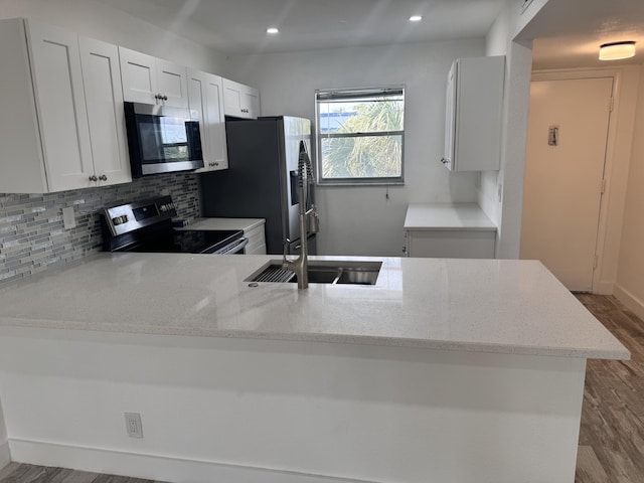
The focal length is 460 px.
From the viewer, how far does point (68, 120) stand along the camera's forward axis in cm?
222

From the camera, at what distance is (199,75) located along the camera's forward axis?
3445 mm

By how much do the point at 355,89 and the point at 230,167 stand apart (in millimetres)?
1529

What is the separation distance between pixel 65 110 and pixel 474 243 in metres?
2.68

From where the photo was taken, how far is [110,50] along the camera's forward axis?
248 centimetres

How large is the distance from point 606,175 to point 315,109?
2.85 meters

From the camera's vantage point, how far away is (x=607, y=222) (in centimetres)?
440

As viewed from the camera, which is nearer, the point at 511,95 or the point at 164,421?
the point at 164,421

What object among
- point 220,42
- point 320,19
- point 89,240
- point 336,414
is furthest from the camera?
point 220,42

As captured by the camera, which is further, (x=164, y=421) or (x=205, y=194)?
(x=205, y=194)

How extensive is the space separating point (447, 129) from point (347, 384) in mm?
2829

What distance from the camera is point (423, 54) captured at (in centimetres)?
439

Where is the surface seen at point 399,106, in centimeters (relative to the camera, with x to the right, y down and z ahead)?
(77, -134, 456)

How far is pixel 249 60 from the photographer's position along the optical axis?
4.73m

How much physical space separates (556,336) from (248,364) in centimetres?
114

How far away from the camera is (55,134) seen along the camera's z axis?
2.14 m

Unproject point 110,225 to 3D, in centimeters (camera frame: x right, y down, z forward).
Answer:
(-129, -9, 280)

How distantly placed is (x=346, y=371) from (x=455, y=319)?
1.56 ft

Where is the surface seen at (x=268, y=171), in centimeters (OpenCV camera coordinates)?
(-46, -59, 391)

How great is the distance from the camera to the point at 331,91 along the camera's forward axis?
15.1ft

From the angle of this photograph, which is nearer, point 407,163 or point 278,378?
point 278,378

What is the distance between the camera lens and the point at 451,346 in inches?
57.1

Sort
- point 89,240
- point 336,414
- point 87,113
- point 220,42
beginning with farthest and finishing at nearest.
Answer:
1. point 220,42
2. point 89,240
3. point 87,113
4. point 336,414
